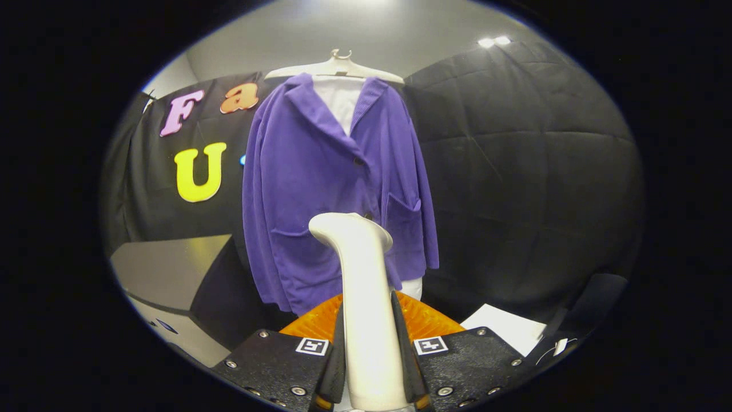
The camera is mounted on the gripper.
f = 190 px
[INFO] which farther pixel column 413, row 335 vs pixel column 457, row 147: Pixel column 457, row 147
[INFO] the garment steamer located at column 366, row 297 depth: 11 centimeters
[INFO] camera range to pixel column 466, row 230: 73 centimeters
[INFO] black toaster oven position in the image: Not visible
